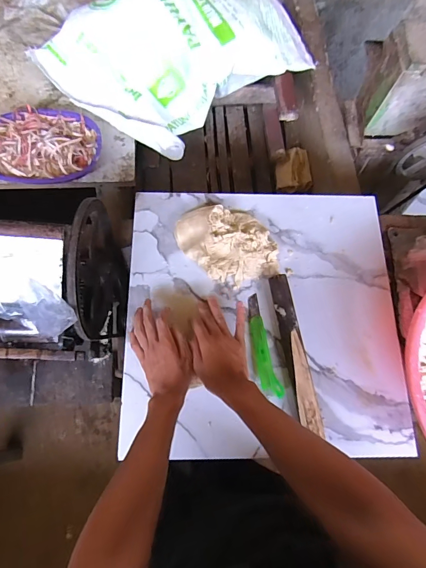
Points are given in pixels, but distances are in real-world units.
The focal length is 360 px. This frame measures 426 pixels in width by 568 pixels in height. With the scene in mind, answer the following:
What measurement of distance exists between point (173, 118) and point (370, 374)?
2.720 feet

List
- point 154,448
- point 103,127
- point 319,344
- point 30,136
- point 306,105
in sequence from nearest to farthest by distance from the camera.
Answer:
point 154,448
point 319,344
point 30,136
point 103,127
point 306,105

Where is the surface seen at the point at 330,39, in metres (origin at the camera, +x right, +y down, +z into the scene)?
(0.498, -1.039, 1.528)

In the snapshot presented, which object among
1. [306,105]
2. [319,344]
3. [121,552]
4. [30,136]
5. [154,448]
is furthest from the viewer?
[306,105]

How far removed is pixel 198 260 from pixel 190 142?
0.717 m

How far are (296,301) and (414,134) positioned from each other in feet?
2.254

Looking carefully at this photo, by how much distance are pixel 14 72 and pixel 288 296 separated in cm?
107.0

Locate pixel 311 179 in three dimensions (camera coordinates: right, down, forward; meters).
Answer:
(0.323, -0.344, 1.179)

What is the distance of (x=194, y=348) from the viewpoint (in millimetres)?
591

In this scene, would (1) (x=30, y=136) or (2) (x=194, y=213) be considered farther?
(1) (x=30, y=136)

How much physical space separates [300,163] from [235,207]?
1.871 ft

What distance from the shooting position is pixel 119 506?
1.202 ft

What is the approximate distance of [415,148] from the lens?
0.957 m

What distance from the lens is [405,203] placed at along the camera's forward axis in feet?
4.180

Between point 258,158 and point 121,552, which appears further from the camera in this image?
point 258,158

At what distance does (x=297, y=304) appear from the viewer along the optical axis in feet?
2.241

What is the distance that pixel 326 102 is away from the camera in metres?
1.120

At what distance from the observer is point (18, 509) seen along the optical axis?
126.5cm

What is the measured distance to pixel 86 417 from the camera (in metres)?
1.358

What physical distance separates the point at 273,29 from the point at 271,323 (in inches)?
34.35

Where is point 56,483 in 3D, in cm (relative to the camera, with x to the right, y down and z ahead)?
(-56.7, 72.7, 131.0)

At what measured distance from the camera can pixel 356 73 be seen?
1.654 m

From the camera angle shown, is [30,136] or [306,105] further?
[306,105]
